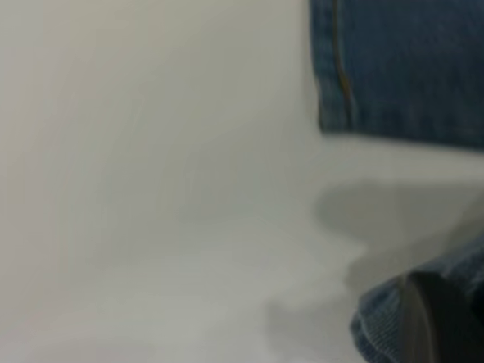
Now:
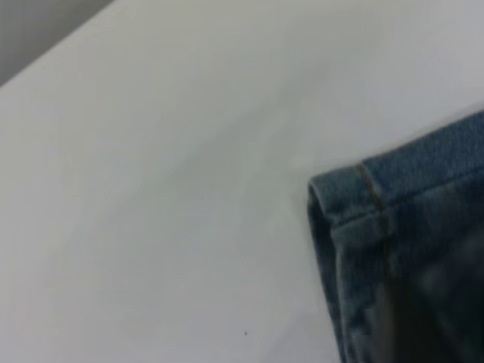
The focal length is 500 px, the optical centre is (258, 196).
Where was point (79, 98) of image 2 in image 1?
out of view
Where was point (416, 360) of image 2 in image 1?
on the gripper
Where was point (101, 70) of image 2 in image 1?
out of view
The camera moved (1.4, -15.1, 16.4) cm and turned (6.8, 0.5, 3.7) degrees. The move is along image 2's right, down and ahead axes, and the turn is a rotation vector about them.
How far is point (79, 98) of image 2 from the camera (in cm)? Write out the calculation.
In image 1: out of view, so can't triangulate
Depth by eye ≈ 16.9 cm
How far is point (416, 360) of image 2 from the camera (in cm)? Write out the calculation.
In image 1: it moves with the camera, so can't triangulate
Depth by eye ≈ 8.9 cm
